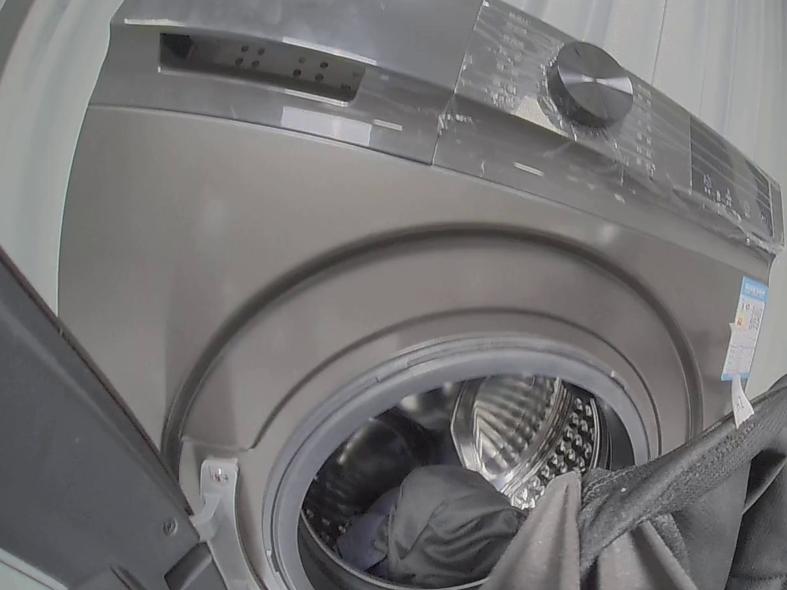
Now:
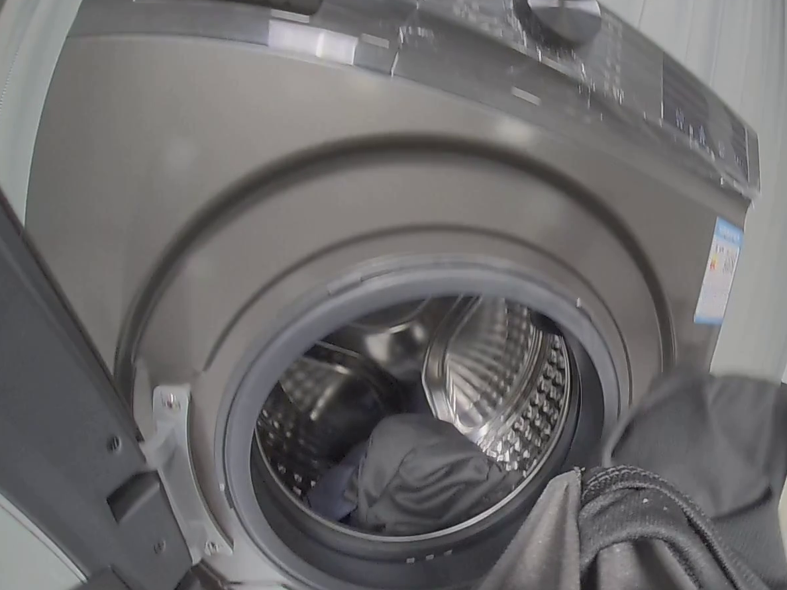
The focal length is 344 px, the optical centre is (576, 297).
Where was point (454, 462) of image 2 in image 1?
[484, 515]
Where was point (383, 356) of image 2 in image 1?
[413, 406]
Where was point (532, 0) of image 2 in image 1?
[566, 78]
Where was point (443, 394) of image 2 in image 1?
[470, 442]
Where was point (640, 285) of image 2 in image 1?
[670, 350]
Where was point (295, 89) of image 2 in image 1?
[336, 180]
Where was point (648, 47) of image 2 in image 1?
[676, 115]
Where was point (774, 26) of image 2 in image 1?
[785, 58]
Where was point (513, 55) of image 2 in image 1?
[550, 138]
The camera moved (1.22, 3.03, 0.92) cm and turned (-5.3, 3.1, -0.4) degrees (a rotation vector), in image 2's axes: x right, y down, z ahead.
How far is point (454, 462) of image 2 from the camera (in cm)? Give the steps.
Match in image 1: (484, 515)
Lens distortion: too large to triangulate
Estimated depth: about 36.4 cm
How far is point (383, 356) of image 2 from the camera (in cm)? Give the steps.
Match in image 1: (413, 406)
Lens distortion: too large to triangulate
Estimated depth: about 45.1 cm
